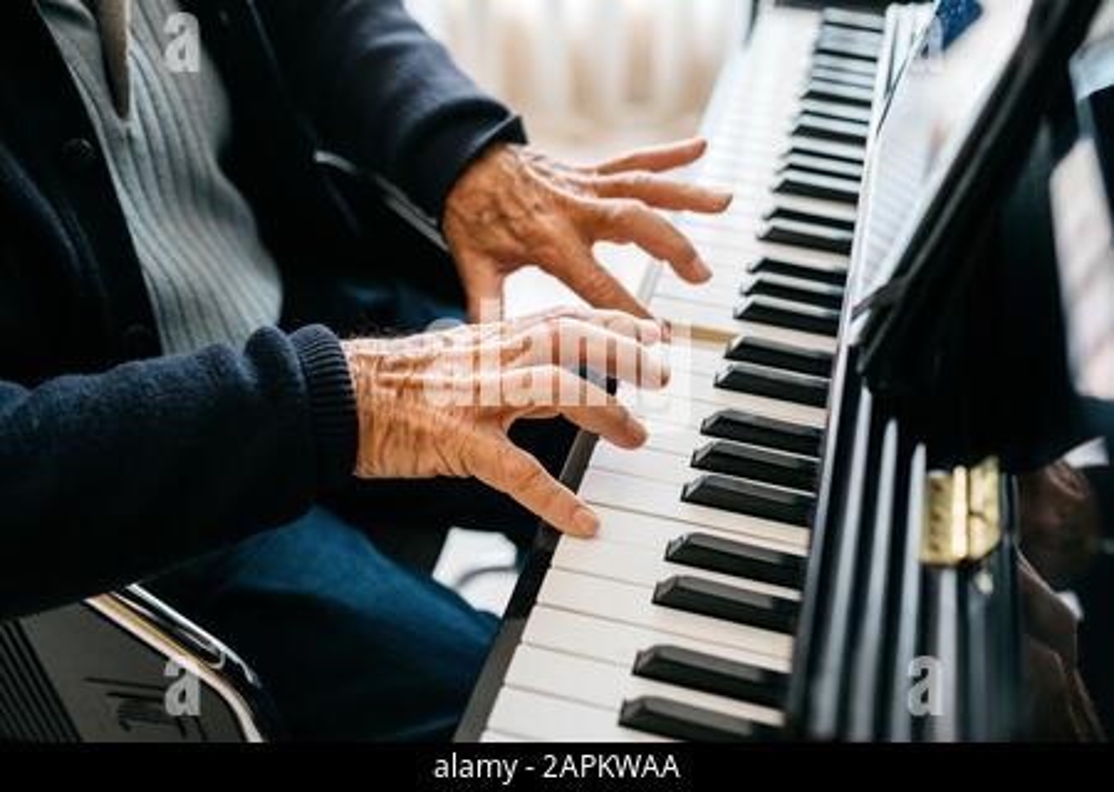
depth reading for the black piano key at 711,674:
902 millimetres
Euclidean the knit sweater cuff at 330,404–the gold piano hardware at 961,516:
339 millimetres
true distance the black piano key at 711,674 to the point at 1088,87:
432 millimetres
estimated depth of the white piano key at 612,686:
905 millimetres
